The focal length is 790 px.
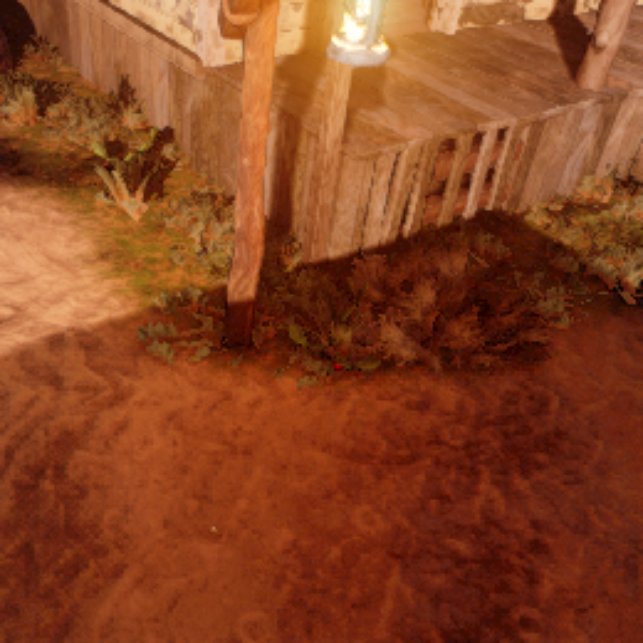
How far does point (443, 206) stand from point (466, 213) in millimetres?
353

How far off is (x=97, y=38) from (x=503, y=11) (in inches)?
172

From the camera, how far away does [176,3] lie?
722 cm

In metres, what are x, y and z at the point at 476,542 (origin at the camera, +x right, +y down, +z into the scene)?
(0.84, 1.24, 4.31)

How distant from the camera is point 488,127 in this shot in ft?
22.0

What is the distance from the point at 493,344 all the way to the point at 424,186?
5.04 feet

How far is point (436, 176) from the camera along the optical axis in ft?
22.3

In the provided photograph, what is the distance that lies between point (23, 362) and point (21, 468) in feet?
3.30

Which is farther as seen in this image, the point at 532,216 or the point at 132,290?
the point at 532,216

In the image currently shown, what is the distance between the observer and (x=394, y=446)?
4.87m

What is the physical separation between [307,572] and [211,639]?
0.64 meters

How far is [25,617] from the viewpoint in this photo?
351 cm

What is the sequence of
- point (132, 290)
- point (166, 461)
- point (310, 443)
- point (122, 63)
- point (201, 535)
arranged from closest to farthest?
point (201, 535), point (166, 461), point (310, 443), point (132, 290), point (122, 63)

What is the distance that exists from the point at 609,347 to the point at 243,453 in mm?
3020

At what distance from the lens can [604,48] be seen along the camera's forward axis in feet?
24.4

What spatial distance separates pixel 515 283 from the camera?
22.0ft

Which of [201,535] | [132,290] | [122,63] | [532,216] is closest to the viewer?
[201,535]

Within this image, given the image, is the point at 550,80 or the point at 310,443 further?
the point at 550,80

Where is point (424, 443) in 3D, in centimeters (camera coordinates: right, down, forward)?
(62, 79, 493)

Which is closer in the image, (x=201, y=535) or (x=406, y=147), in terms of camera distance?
(x=201, y=535)

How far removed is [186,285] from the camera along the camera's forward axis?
6.07 metres

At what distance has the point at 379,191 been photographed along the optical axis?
20.9 ft

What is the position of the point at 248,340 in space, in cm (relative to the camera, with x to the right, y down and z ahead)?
(-52, 15, 547)
